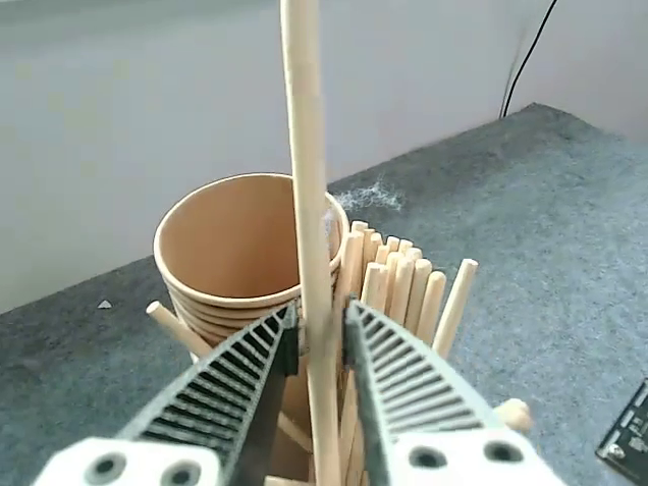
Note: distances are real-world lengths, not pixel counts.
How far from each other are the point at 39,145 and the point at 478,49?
0.502 m

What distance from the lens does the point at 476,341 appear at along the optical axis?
35.7cm

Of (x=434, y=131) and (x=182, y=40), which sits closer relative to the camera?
(x=182, y=40)

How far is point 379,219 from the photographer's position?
1.612 feet

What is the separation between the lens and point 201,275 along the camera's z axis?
211 millimetres

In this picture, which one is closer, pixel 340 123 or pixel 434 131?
pixel 340 123

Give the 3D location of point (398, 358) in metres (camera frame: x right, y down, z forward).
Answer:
(0.017, 0.026, 0.103)

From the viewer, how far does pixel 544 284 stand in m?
0.401

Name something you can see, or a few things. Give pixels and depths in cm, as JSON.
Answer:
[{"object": "stacked paper cups", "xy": [233, 243], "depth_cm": 21.9}]

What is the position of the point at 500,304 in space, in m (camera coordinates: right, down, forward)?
(0.148, 0.051, 0.386)

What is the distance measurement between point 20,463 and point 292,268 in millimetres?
235

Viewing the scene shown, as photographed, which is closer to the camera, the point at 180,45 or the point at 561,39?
the point at 180,45

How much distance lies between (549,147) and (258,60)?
38.9cm

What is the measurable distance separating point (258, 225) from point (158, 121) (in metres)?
0.242

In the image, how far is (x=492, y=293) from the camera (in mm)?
396

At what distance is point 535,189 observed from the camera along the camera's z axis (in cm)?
51.9

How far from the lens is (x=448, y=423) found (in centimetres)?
8.4

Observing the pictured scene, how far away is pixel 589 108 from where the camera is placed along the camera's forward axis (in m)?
0.785
